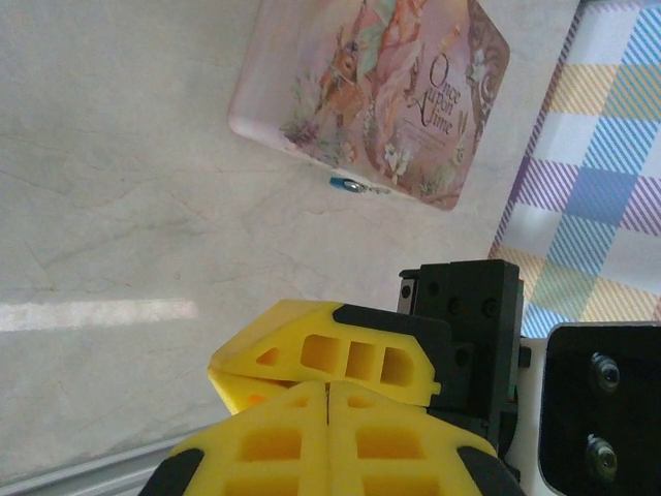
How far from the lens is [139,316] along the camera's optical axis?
1.074ft

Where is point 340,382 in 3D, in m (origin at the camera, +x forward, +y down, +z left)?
(0.087, 0.029, -0.003)

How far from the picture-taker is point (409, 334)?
12.3 centimetres

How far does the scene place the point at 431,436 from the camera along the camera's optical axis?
0.07m

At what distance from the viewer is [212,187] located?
0.33 m

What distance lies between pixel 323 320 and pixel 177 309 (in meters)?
0.26

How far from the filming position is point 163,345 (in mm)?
350

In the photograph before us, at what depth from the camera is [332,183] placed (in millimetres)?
411

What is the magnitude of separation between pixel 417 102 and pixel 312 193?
0.13 metres

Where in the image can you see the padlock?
(346, 186)

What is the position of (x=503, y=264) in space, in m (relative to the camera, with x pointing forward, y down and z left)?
(0.134, 0.005, -0.059)

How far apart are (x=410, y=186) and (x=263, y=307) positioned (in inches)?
7.40

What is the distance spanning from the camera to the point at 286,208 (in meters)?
0.39

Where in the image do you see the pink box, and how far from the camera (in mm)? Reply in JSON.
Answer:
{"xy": [372, 83], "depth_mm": 297}

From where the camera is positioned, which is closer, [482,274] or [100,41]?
[482,274]

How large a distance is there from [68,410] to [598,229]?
0.79 m

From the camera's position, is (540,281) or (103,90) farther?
(540,281)

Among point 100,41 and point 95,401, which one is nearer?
point 100,41

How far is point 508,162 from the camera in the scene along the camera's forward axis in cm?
68.7
